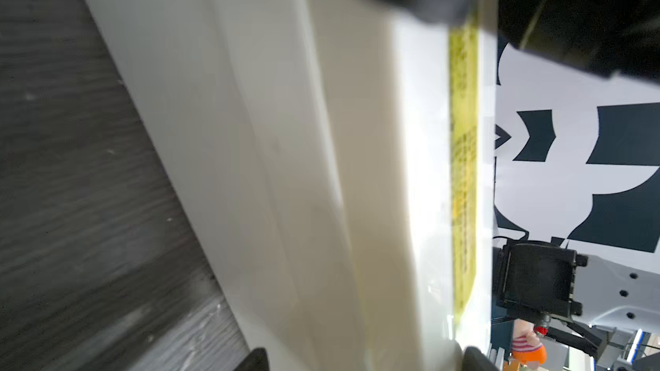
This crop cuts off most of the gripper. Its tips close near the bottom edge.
the yellow label vertical alignment error from the gripper axis, hand camera (cm): 9 up
left or right from the gripper to the yellow label: right
the yellow label distance to camera (cm): 6
